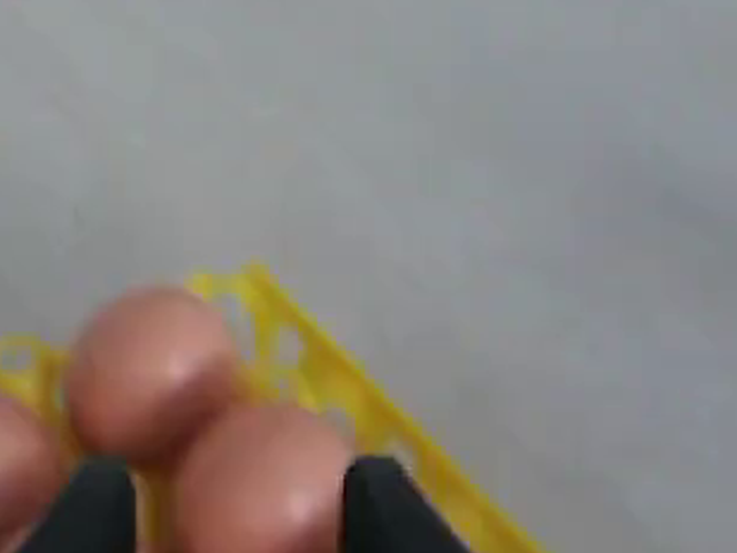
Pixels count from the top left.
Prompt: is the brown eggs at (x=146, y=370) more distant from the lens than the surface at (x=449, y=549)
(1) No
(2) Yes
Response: 2

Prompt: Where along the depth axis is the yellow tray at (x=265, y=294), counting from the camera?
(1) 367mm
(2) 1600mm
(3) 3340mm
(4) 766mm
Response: 1

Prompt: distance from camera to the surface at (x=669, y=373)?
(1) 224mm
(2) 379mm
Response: 2

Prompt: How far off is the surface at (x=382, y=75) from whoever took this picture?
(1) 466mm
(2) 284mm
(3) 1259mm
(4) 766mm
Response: 1

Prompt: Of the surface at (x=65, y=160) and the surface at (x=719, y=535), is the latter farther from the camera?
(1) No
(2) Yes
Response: 1

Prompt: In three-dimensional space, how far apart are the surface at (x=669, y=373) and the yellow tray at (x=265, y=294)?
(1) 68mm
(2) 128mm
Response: 2

